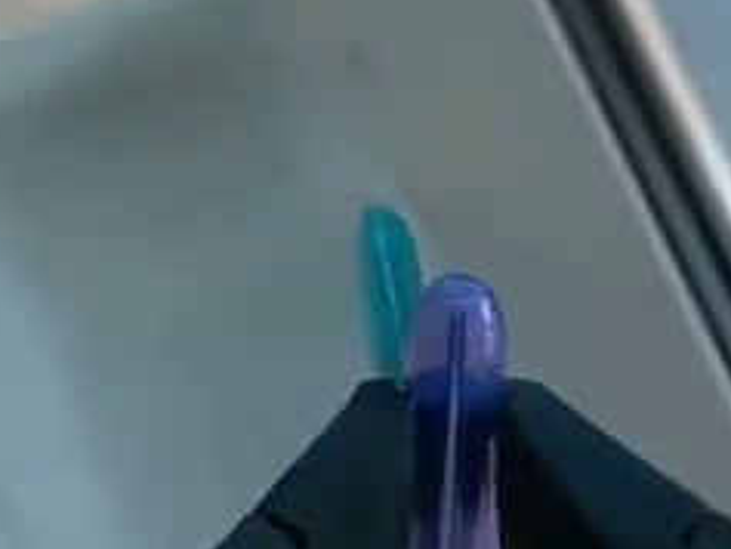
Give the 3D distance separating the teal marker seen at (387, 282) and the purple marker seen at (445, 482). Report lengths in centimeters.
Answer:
approx. 14.6 centimetres
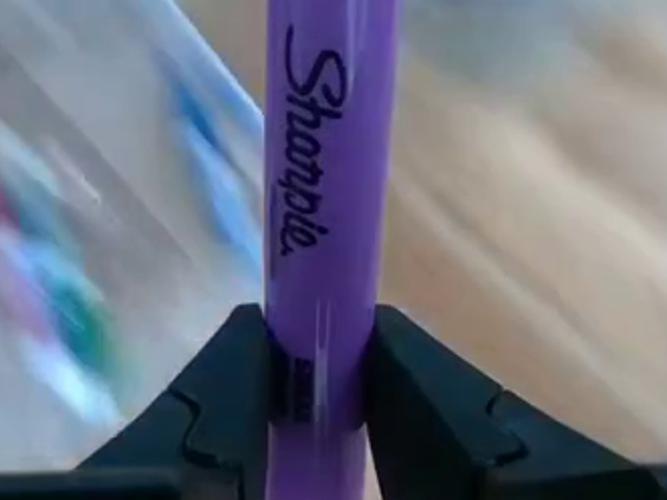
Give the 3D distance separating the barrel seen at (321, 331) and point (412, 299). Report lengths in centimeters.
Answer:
approx. 16.8 centimetres
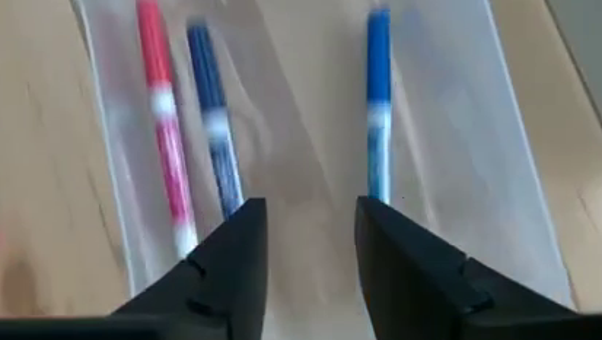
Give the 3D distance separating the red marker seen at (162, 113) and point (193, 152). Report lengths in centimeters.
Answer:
approx. 2.5 centimetres
